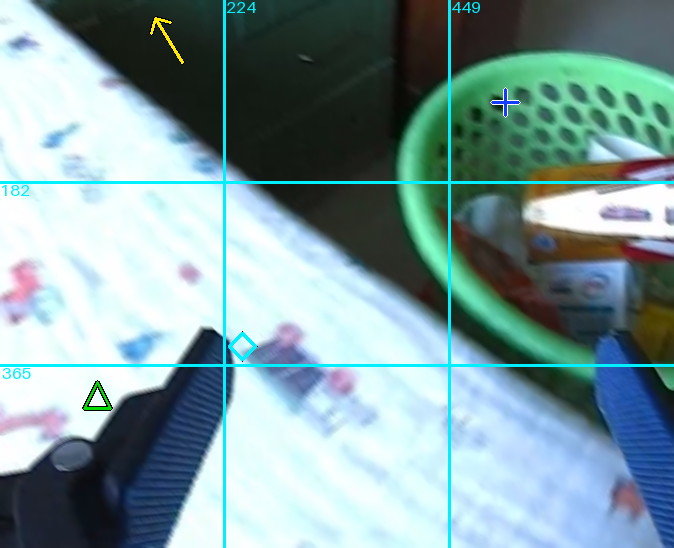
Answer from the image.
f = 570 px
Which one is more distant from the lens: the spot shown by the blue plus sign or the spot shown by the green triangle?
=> the spot shown by the blue plus sign
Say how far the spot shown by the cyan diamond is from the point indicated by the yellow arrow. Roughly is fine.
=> 0.65 m
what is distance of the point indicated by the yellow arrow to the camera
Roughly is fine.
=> 0.71 m
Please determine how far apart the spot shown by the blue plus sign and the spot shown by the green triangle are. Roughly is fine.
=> 0.33 m
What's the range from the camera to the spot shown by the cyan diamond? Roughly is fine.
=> 0.23 m
